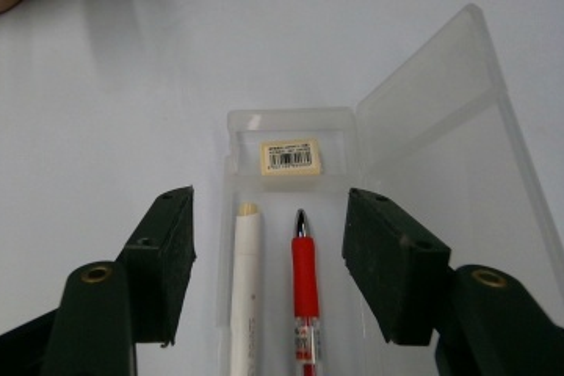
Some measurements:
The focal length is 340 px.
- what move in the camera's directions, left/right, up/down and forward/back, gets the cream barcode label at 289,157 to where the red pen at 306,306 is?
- right by 4 mm, then down by 72 mm, then back by 29 mm
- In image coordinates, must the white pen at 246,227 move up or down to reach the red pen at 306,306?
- down
